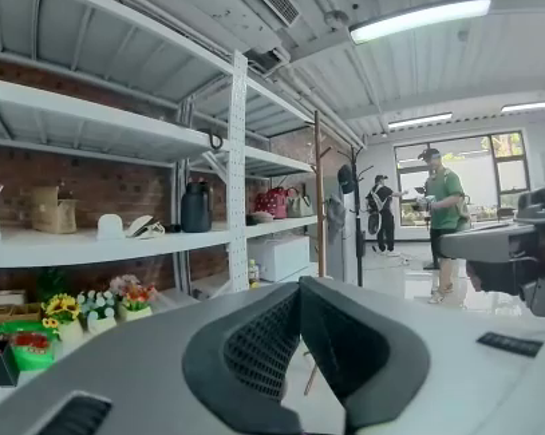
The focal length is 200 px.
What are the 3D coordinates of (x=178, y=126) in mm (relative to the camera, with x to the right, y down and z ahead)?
(-368, -337, 700)

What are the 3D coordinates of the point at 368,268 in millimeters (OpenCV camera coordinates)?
(1602, 901, 3181)

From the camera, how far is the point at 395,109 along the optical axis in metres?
2.750

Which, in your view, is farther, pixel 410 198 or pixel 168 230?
pixel 410 198

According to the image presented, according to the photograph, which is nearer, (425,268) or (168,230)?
(168,230)

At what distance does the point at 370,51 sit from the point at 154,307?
9.993ft

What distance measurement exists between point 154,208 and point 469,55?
375.8 centimetres

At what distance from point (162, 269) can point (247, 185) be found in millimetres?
1025

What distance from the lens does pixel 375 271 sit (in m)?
2.989

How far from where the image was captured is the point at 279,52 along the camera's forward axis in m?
1.507

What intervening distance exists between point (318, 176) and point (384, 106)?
2.920 meters

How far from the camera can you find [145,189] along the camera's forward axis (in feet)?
3.913

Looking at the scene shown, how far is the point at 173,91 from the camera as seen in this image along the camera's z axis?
1072 millimetres

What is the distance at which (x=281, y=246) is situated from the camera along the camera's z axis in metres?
1.396

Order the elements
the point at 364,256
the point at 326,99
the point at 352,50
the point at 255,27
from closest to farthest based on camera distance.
1. the point at 255,27
2. the point at 352,50
3. the point at 326,99
4. the point at 364,256

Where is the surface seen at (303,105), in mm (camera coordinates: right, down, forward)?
(385, -1483, 2382)

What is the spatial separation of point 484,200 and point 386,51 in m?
4.608

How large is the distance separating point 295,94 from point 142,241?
7.457ft

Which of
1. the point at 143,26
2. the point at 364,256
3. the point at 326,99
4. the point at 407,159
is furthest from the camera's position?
the point at 407,159

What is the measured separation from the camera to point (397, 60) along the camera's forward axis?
1.770 m

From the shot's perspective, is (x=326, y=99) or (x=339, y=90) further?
(x=326, y=99)

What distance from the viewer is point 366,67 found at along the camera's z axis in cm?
198.6

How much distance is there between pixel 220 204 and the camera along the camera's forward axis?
1.684m
